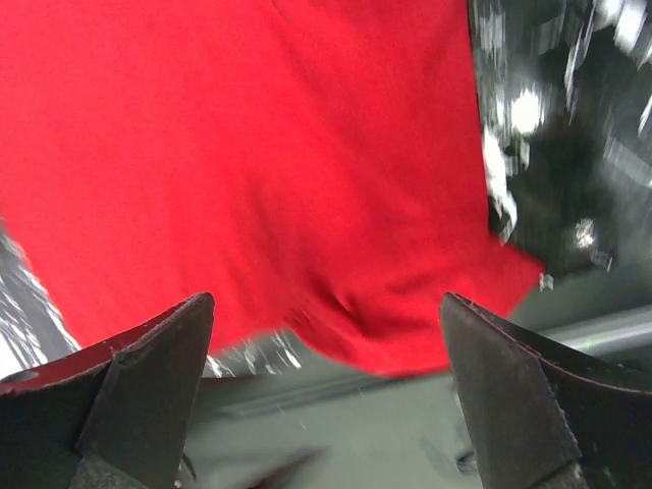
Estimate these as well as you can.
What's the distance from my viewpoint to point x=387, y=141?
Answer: 28.1 centimeters
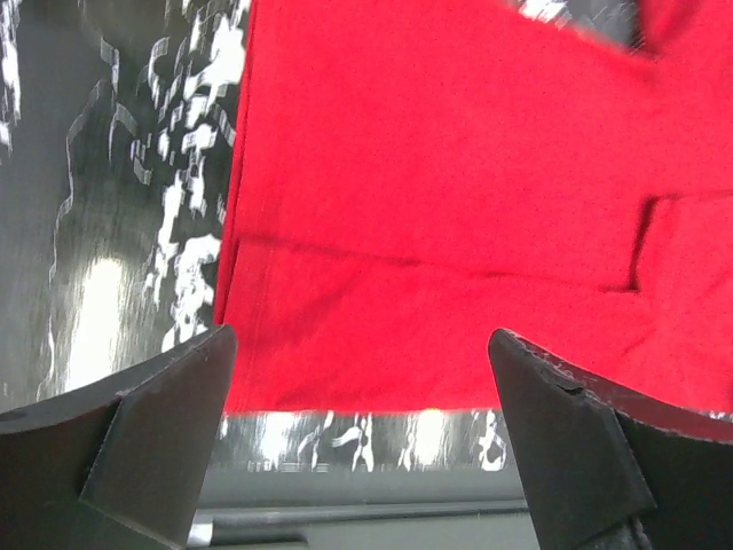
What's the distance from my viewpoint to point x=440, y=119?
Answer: 37.2 centimeters
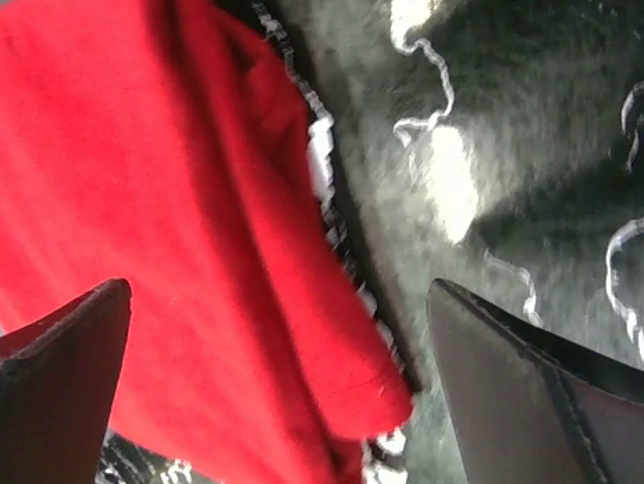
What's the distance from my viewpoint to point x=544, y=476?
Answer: 8.8 centimeters
